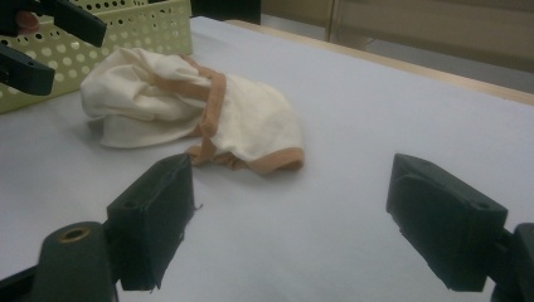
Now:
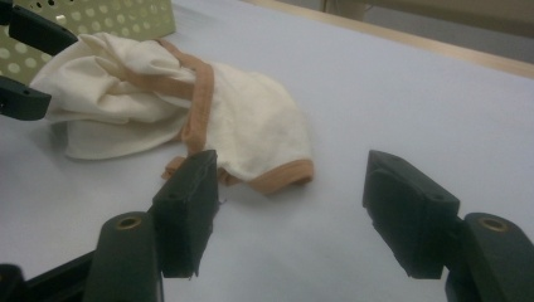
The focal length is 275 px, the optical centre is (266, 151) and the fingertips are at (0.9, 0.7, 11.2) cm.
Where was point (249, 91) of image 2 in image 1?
[255, 94]
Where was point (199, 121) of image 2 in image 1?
[213, 112]
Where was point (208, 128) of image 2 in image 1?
[220, 120]
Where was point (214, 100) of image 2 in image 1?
[225, 99]
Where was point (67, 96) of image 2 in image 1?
[109, 93]
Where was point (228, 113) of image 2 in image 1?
[236, 110]
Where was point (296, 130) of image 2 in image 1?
[291, 126]
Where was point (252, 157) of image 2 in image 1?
[254, 144]
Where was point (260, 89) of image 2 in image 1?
[263, 94]
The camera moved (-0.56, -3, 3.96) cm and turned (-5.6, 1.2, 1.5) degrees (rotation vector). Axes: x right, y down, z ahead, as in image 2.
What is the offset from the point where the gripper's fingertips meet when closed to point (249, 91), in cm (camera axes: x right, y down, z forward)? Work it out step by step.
In image 1: (255, 94)
Lens distortion: small
Corrected for the turn = (255, 94) rotated by (5.6, -1.2, -1.5) degrees = (247, 66)
Parallax in y = 66 - 91 = -25 px
Pixels from centre = 66 - 151 = -85 px
Depth = (focal length × move down - pixels from centre × move ahead) / parallax = (275 × (-3) - (-85) × 3.96) / (-25) = (-825 - (-336.6)) / (-25) = -488.4 / (-25) = 19.5 cm
Right of the camera = (x - centre x) × depth / focal length = (249 - 266) × 19.5 / 275 = -1.2 cm
Down from the camera = (y - centre y) × depth / focal length = (91 - 151) × 19.5 / 275 = -4.3 cm
Offset = (right, down, depth) - fingertips = (-1.2, -4.3, 19.5) - (0.9, 0.7, 11.2) = (-2.1, -5.0, 8.3) cm
Between the fingers? no
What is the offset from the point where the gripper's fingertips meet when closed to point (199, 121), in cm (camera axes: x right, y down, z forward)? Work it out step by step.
In image 1: (213, 112)
Lens distortion: small
Corrected for the turn = (213, 112) rotated by (5.6, -1.2, -1.5) degrees = (205, 85)
Parallax in y = 85 - 121 = -36 px
Pixels from centre = 85 - 151 = -66 px
Depth = (focal length × move down - pixels from centre × move ahead) / parallax = (275 × (-3) - (-66) × 3.96) / (-36) = (-825 - (-261.36)) / (-36) = -563.64 / (-36) = 15.7 cm
Right of the camera = (x - centre x) × depth / focal length = (199 - 266) × 15.7 / 275 = -3.8 cm
Down from the camera = (y - centre y) × depth / focal length = (121 - 151) × 15.7 / 275 = -1.7 cm
Offset = (right, down, depth) - fingertips = (-3.8, -1.7, 15.7) - (0.9, 0.7, 11.2) = (-4.7, -2.4, 4.5) cm
Between the fingers? no
